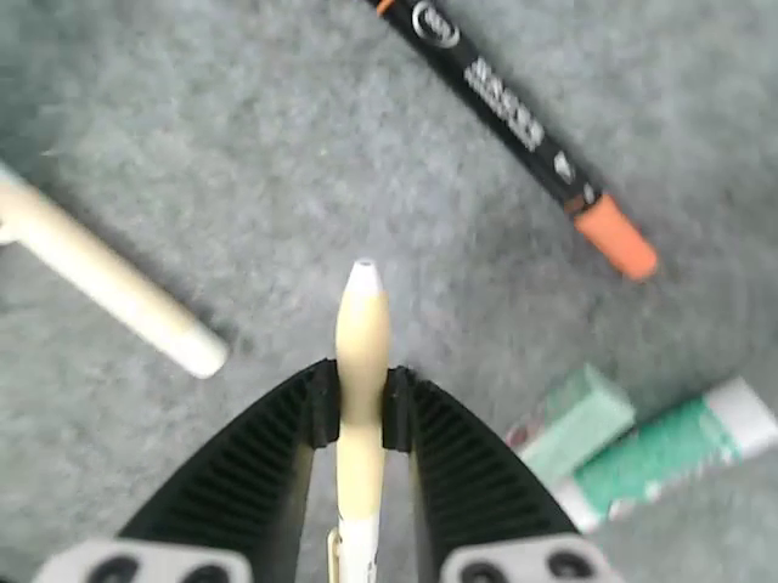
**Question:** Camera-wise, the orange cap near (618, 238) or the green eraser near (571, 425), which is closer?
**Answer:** the orange cap

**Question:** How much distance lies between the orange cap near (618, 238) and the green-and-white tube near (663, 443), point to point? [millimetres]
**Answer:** They're about 70 mm apart.

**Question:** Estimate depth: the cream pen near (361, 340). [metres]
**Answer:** Estimated at 0.117 m.

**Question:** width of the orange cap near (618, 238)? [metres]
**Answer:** I'd say 0.010 m.

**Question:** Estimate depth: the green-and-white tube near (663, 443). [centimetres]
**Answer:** 17.0 cm, roughly.

